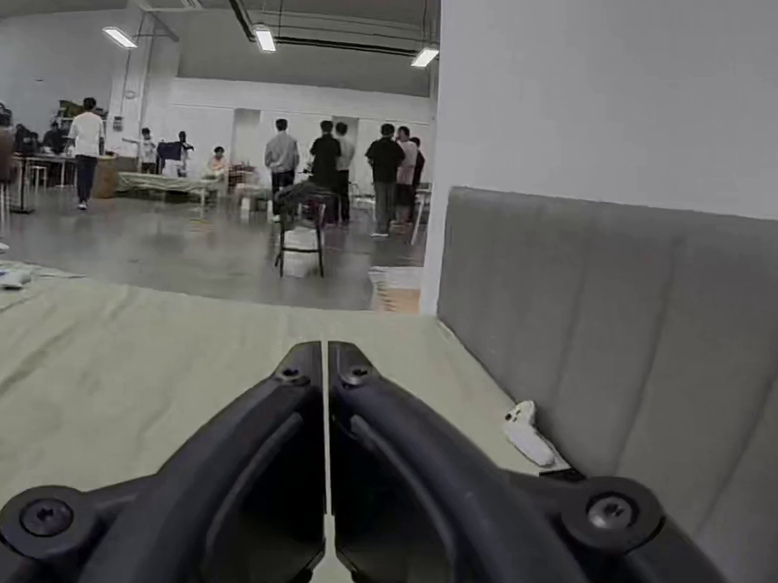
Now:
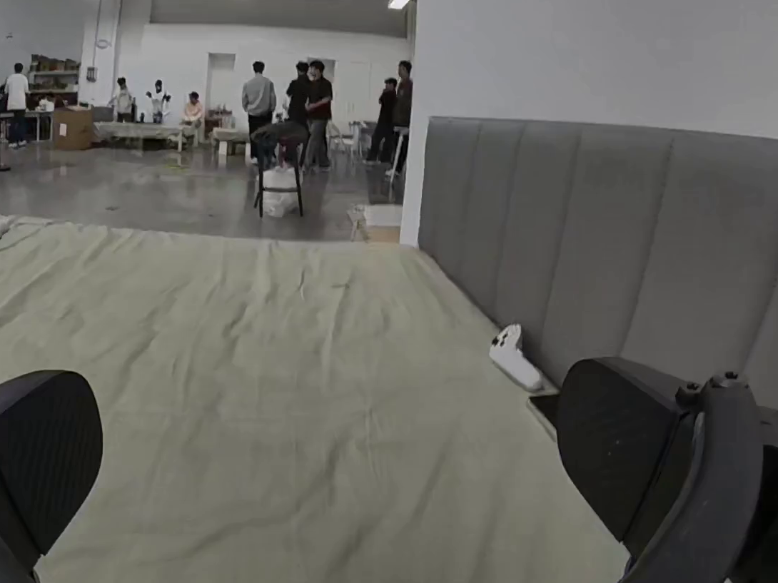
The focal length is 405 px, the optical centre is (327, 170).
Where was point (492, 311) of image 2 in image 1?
[507, 385]
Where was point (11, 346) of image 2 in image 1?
[30, 400]
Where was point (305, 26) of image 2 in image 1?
[329, 85]
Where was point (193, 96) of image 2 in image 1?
[218, 151]
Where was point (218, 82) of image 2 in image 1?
[242, 138]
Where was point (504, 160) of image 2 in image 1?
[522, 236]
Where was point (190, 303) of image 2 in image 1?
[209, 370]
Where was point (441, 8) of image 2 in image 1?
[462, 76]
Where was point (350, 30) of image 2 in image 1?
[373, 89]
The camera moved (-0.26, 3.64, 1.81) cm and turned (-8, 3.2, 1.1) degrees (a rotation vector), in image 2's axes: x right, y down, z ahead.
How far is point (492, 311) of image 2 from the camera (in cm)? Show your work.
Match in image 1: (507, 385)
Lens distortion: too large to triangulate
Estimated depth: about 68.5 cm
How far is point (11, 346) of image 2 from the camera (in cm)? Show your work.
Match in image 1: (30, 400)
Lens distortion: too large to triangulate
Estimated depth: about 44.6 cm
